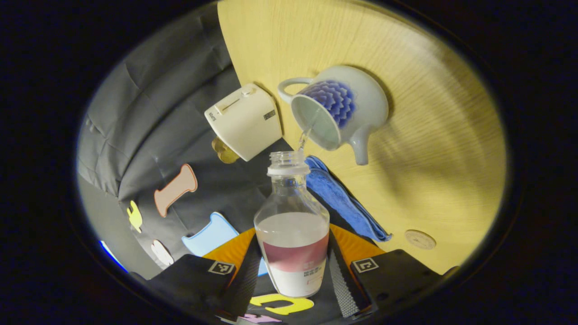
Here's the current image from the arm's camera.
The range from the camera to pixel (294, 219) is 9.3 centimetres.
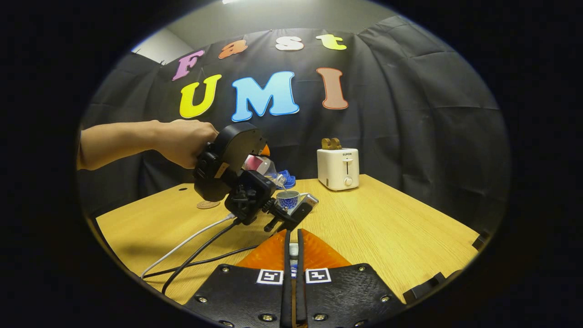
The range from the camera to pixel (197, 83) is 65.0 centimetres.
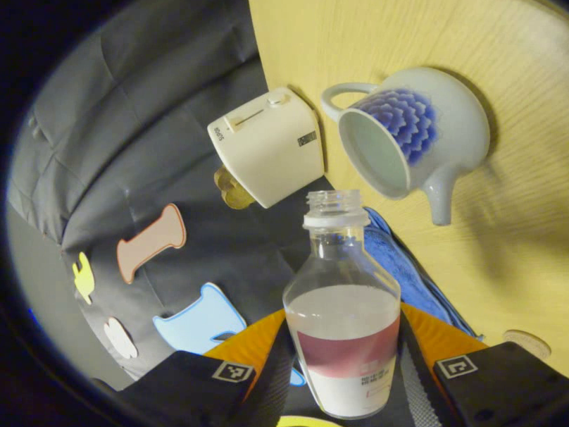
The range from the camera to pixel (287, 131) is 28.8 centimetres.
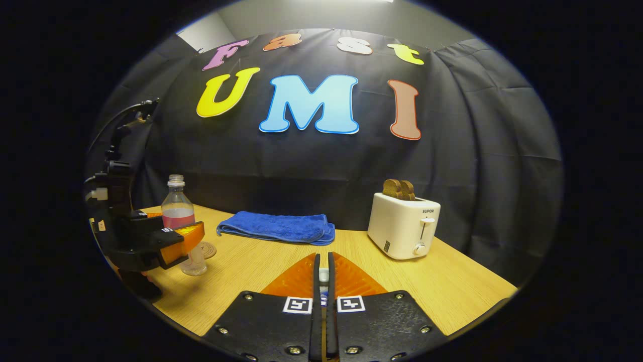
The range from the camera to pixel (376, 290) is 7.7 centimetres.
